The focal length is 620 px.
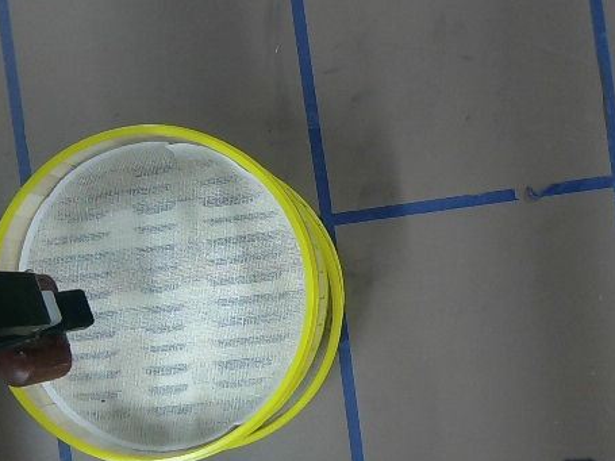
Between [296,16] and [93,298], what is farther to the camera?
[296,16]

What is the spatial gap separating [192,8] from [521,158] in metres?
0.295

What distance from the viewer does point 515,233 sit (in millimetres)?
505

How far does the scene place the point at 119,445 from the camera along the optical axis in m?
0.429

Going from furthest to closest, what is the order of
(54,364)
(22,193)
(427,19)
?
(427,19), (22,193), (54,364)

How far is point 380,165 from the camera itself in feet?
1.677

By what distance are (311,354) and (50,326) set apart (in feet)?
0.529

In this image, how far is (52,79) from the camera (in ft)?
1.728

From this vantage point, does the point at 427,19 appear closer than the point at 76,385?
No

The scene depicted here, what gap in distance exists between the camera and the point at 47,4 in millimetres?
526

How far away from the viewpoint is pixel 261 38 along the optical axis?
1.692ft

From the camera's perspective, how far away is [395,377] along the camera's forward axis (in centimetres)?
51.3

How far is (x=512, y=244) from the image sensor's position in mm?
505

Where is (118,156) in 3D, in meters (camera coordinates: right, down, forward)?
(-0.129, -0.051, 0.432)

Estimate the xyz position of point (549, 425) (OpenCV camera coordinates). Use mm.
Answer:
(199, 160, 506)

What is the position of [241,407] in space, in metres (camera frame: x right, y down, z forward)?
(-0.045, 0.120, 0.420)

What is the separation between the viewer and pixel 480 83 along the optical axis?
19.90 inches

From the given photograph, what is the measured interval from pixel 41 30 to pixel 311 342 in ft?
1.150

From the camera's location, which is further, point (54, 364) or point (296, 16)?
point (296, 16)

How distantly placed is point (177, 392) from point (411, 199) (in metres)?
0.236

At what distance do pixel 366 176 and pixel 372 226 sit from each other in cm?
4.1

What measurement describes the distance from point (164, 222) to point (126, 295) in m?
0.057

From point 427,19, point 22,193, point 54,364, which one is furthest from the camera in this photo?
point 427,19
